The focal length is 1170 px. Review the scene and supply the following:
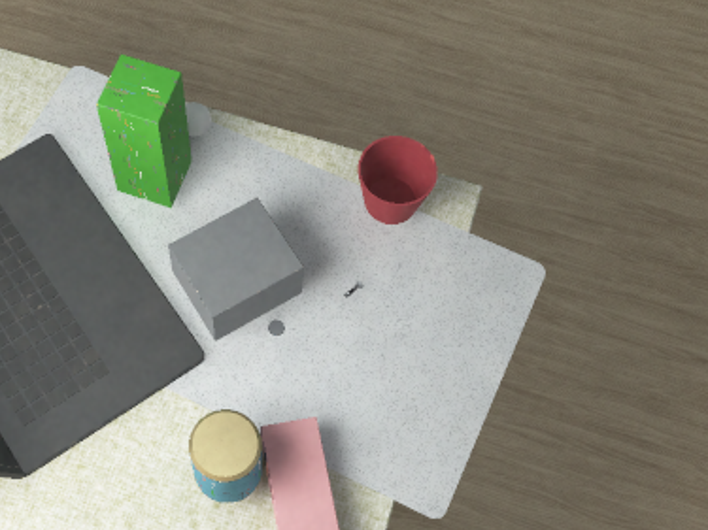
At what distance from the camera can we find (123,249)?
4.469ft

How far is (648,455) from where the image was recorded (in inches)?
77.95

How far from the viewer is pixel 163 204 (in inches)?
55.03

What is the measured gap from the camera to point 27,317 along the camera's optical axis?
1.319 meters

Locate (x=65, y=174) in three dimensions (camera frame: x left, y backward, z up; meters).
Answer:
(0.353, -1.396, 0.110)

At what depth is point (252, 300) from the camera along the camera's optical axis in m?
1.294

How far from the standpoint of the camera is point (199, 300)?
1294 millimetres

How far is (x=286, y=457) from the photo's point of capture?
4.110 ft

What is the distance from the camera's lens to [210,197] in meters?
1.411

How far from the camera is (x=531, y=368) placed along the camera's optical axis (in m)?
2.024
